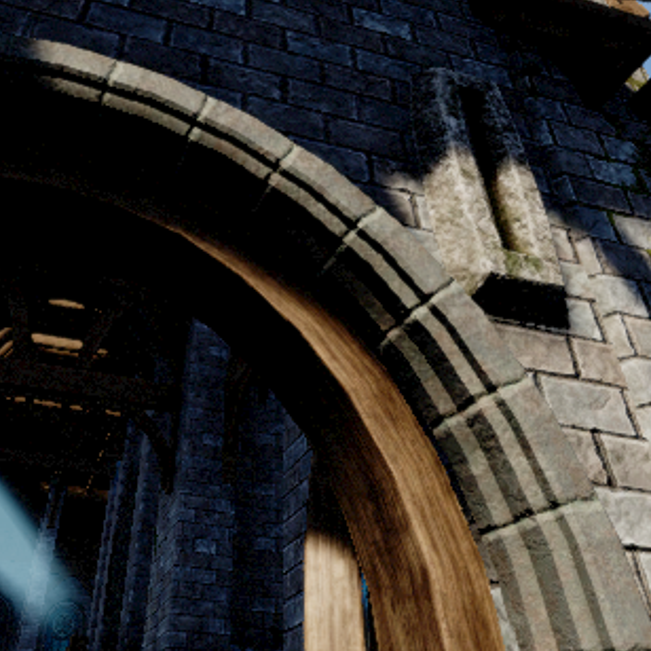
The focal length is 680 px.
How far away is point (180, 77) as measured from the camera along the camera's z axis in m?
2.65

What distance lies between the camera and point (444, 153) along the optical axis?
2.88 meters

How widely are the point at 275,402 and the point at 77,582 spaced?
24.1 meters

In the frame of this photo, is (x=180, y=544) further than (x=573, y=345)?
Yes

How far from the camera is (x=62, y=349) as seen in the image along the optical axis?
66.5 ft

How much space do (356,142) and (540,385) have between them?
1.18 metres

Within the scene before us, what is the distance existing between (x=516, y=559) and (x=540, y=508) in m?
0.16

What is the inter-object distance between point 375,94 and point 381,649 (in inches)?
85.7

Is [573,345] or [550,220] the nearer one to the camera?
[573,345]

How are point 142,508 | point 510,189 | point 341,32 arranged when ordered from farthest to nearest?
point 142,508 > point 341,32 > point 510,189

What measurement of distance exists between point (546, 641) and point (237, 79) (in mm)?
2197

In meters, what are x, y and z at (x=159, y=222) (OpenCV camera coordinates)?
(-0.59, -0.37, 2.33)

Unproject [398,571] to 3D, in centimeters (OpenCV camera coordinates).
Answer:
(20, 72, 229)

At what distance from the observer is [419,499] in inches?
87.9

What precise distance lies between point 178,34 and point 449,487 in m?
2.09

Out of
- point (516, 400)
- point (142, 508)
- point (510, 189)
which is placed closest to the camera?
point (516, 400)

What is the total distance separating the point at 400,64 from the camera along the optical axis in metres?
3.28

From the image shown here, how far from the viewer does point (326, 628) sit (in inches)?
99.1

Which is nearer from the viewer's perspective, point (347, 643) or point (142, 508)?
point (347, 643)

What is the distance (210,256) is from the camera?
2359 millimetres

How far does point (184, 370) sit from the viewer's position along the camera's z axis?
1168 cm

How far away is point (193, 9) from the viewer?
2.90 metres

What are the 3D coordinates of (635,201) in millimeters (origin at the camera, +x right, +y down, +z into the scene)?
(1426, -606, 3307)
